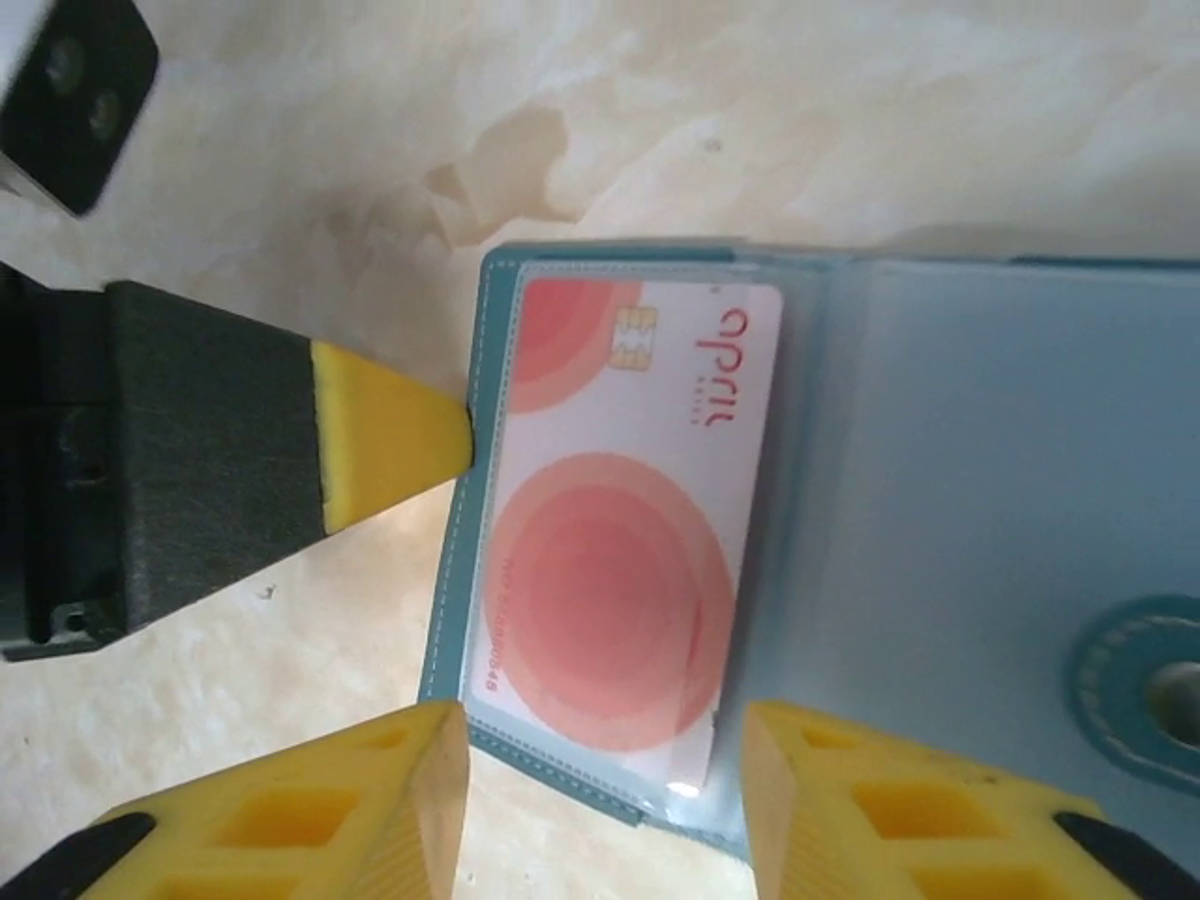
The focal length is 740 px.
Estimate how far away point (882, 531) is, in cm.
11.0
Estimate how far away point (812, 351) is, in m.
0.117
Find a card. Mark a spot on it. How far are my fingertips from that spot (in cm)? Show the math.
Where the fingertips would meet: pixel (605, 736), depth ~ 9.3 cm
Card: pixel (640, 379), depth ~ 13.1 cm
Forward = object depth - fingertip depth = 13.1 - 9.3 = 3.8 cm
Right of the fingertips ~ 0.6 cm
Down from the fingertips ~ -4.9 cm
Distance = sqrt(forward**2 + right**2 + down**2) = sqrt(3.8**2 + 0.6**2 + (-4.9)**2) = 6.2 cm
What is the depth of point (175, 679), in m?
0.230
